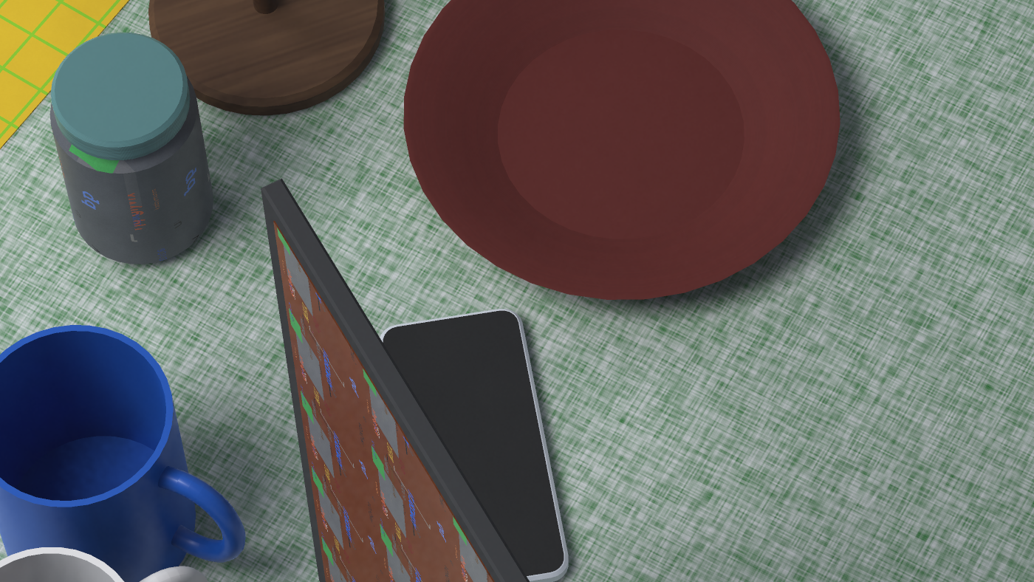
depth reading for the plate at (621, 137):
1.7 m.
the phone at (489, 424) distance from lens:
1.6 m.
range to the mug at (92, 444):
1.6 m.
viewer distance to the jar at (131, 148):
1.6 m.
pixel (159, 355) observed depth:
1.6 m.
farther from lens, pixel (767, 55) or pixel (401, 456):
Pixel (767, 55).
